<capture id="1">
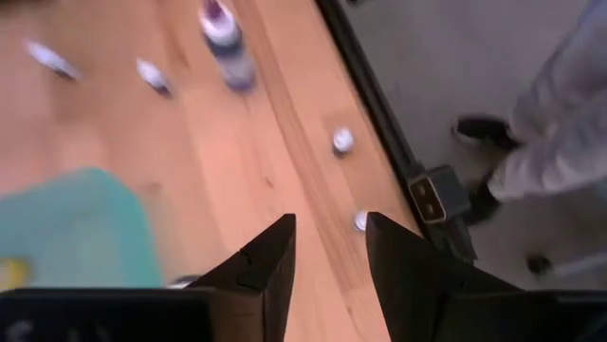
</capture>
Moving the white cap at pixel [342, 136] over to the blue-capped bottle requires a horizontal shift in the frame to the left.
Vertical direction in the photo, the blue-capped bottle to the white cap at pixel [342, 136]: down.
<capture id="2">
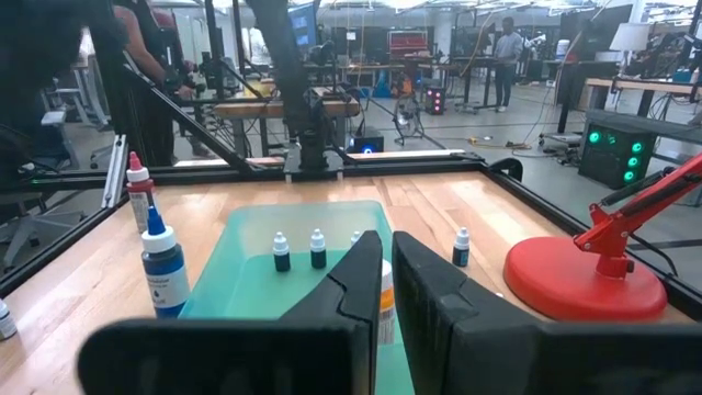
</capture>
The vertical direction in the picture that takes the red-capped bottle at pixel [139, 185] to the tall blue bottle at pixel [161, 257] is down.
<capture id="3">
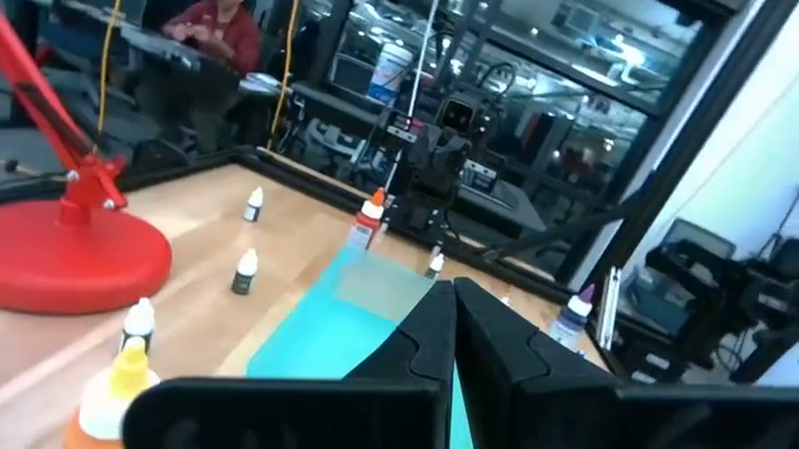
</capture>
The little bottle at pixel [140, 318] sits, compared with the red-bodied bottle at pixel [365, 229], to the left in the photo.
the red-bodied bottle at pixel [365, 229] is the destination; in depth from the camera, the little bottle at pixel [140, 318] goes farther
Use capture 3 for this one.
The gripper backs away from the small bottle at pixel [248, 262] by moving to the right.
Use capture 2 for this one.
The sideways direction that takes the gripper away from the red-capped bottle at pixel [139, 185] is right.
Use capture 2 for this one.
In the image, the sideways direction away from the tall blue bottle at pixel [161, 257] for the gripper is right.
